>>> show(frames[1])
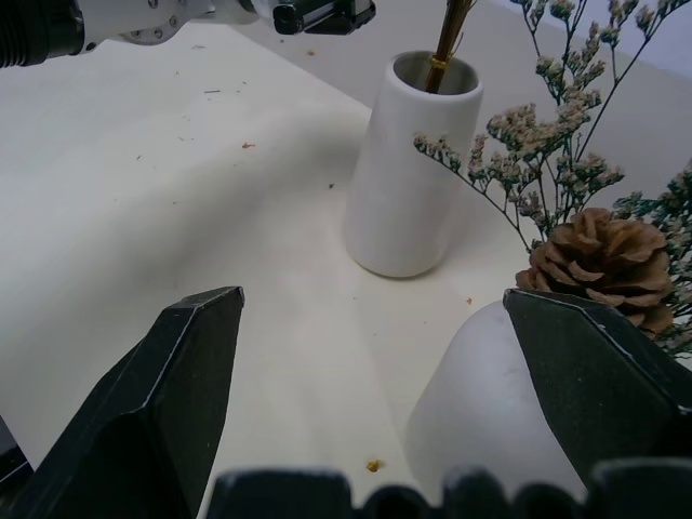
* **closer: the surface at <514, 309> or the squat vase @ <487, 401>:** surface at <514, 309>
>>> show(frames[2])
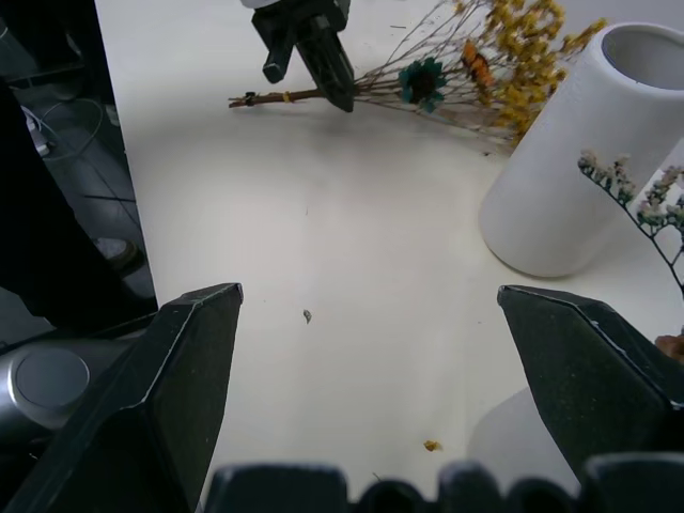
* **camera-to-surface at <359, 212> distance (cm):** 31.8
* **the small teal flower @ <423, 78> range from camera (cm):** 32.8
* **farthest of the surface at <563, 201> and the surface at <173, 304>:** surface at <563, 201>
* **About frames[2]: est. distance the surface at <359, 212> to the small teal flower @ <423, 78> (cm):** 11.7
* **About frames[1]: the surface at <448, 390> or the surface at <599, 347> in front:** surface at <599, 347>
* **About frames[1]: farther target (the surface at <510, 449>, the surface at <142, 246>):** surface at <142, 246>
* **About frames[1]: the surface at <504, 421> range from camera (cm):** 14.8
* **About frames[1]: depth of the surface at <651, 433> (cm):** 6.1
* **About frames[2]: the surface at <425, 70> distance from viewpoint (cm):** 32.4
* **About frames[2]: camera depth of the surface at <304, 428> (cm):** 23.5
